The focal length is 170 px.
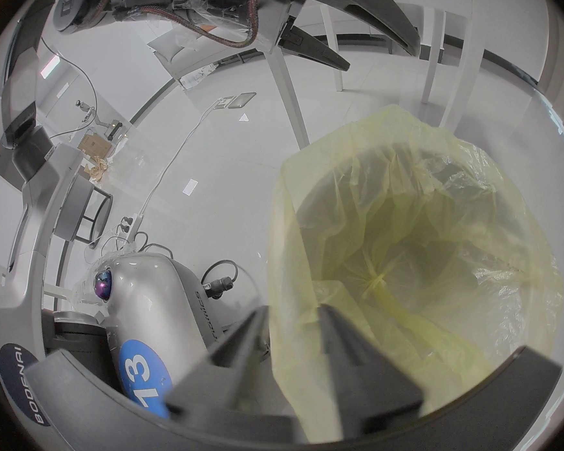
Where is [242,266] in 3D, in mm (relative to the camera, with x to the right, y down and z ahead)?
(-98, 101, 406)

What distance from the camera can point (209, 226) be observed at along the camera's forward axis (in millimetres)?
493

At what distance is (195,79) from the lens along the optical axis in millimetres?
1405

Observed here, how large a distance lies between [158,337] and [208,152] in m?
0.706

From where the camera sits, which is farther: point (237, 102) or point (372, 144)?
point (237, 102)

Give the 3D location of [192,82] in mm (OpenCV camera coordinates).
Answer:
(-1057, -1623, 1419)

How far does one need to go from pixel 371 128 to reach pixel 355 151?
0.121 feet

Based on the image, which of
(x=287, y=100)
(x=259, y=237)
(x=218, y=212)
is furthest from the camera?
(x=218, y=212)

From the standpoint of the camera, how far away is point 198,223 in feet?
1.693

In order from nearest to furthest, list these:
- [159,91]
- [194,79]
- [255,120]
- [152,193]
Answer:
[255,120]
[152,193]
[194,79]
[159,91]

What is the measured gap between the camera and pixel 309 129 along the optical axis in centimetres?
50.2

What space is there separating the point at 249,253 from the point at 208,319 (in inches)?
8.96

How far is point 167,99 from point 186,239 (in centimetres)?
239.6

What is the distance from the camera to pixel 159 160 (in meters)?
0.835

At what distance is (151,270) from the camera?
0.186 m

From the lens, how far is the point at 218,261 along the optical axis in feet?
1.436

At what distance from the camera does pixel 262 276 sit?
38.8 centimetres

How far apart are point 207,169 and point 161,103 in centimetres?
225.6

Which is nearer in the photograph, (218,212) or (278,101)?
(218,212)

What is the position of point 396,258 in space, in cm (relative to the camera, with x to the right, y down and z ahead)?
(22.0, 6.5, 27.9)

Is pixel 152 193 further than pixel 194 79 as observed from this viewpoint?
No

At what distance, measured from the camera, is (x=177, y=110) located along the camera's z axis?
1.140 metres

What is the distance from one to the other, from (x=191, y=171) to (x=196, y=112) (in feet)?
2.097
